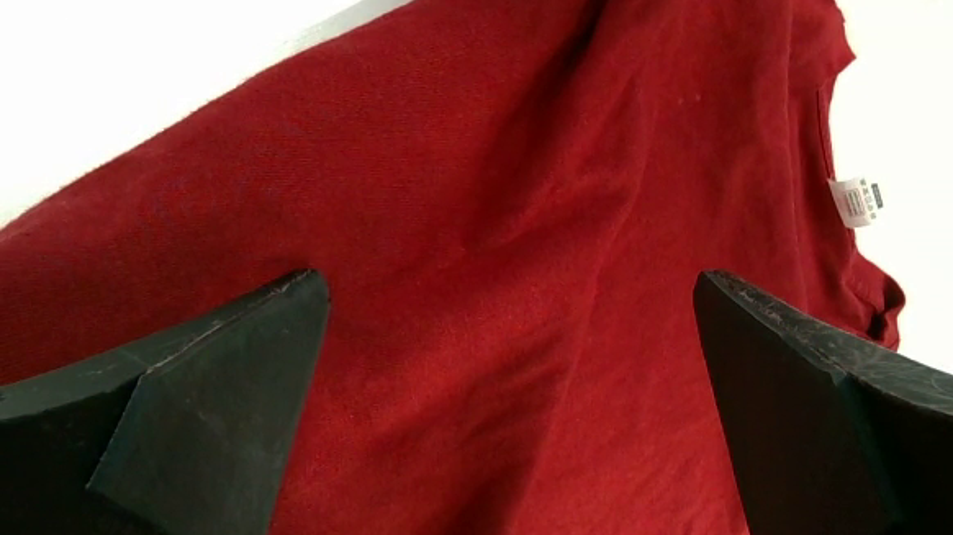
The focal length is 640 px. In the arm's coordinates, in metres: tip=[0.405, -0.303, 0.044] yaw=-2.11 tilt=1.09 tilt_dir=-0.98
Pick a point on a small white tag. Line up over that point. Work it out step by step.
Small white tag: at (858, 200)
Spot straight below the gripper: (466, 278)
Error right in the picture ≈ 0.218 m
Error up in the picture ≈ 0.027 m
Picture right, in the arm's axes = (cos(yaw), sin(yaw)) = (cos(-2.11), sin(-2.11)) = (-0.513, -0.858)
Picture up, in the arm's axes = (-sin(yaw), cos(yaw)) = (0.858, -0.513)
Move = error right * picture right + error up * picture up = 0.218 * (-0.513, -0.858) + 0.027 * (0.858, -0.513) = (-0.089, -0.201) m
New position = tip + move = (0.405, -0.303) + (-0.089, -0.201) = (0.316, -0.504) m
Length of the move = sqrt((-0.089)^2 + (-0.201)^2) = 0.220 m
Lined up before the move (within 0.02 m)? 0.220 >= 0.02, so no
